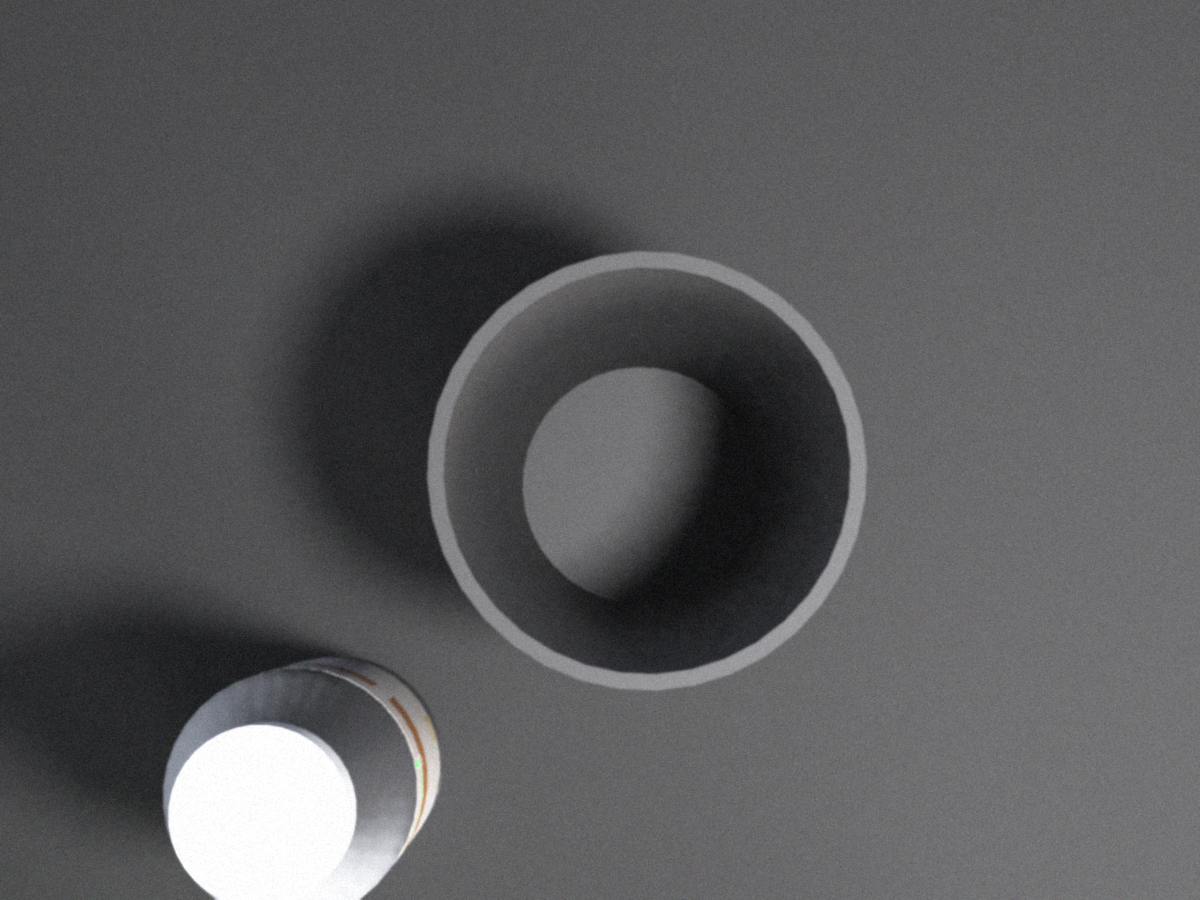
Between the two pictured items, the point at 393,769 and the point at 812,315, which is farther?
the point at 812,315

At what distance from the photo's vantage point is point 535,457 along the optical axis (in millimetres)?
612

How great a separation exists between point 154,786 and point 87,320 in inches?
4.03

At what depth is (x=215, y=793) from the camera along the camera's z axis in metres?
0.47

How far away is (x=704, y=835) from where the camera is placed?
61.3cm

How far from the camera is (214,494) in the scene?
61.6cm

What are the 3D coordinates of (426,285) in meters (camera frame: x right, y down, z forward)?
(-0.038, -0.036, 0.618)

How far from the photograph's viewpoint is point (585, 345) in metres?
0.58

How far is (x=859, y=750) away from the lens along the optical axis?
0.61 meters

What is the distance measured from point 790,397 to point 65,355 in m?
0.17

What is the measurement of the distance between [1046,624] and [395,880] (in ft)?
0.50

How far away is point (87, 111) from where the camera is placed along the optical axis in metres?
0.62

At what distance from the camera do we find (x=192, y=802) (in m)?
0.47

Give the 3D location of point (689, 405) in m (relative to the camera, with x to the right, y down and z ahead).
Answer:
(0.019, -0.010, 0.613)

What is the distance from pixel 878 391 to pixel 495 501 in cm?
9.4

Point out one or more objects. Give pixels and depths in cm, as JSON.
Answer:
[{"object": "cup", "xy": [647, 470], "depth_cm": 61.2}]
